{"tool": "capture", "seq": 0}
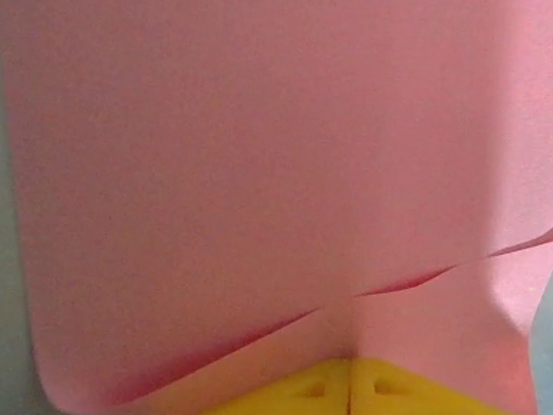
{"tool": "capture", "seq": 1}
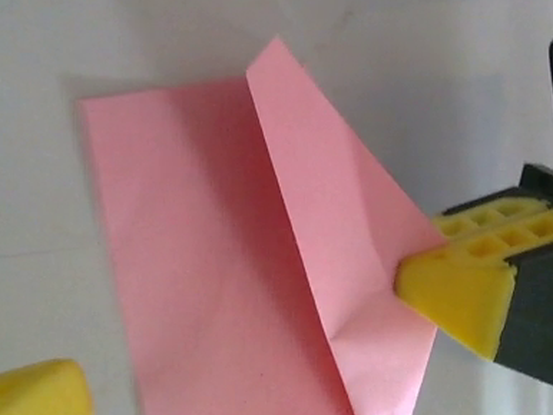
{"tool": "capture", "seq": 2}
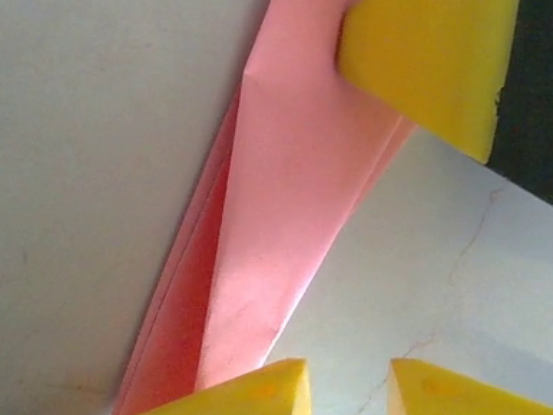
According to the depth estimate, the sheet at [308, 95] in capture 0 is 67 mm from the camera.
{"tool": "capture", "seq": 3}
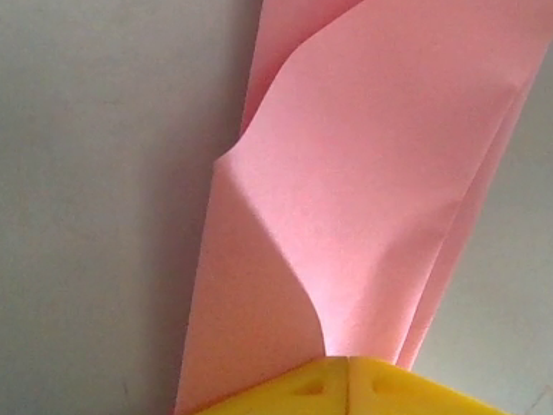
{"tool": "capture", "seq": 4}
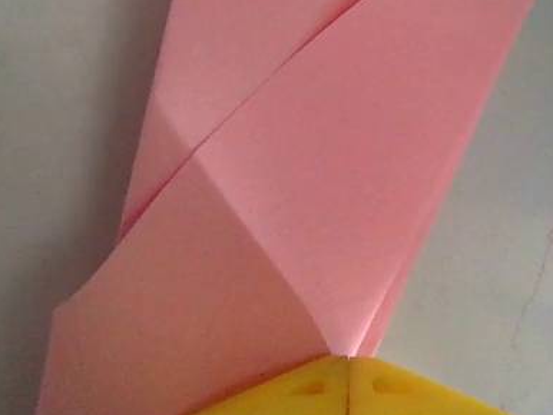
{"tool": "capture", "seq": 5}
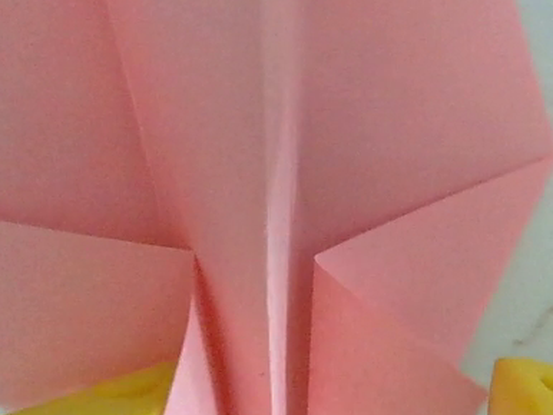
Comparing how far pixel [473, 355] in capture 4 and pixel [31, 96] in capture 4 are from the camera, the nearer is pixel [31, 96] in capture 4.
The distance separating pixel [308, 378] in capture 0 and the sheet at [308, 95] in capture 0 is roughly 42 mm.
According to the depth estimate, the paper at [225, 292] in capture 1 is 199 mm from the camera.
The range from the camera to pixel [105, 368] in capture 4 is 73 mm.
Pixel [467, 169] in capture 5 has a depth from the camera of 115 mm.
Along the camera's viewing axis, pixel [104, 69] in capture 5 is 116 mm out.
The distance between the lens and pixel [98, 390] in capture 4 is 73 mm.
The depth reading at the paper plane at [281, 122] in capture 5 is 114 mm.
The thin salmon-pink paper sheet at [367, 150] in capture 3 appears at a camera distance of 93 mm.
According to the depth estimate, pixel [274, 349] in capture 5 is 116 mm from the camera.
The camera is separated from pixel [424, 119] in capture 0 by 80 mm.
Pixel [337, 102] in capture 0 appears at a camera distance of 70 mm.
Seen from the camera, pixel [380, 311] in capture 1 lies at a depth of 198 mm.
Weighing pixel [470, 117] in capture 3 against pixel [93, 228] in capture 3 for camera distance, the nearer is pixel [93, 228] in capture 3.
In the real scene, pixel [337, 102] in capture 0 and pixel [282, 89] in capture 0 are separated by 9 mm, point to point.
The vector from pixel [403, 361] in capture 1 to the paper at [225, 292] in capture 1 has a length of 73 mm.
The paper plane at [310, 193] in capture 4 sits 89 mm from the camera.
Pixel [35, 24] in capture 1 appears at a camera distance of 141 mm.
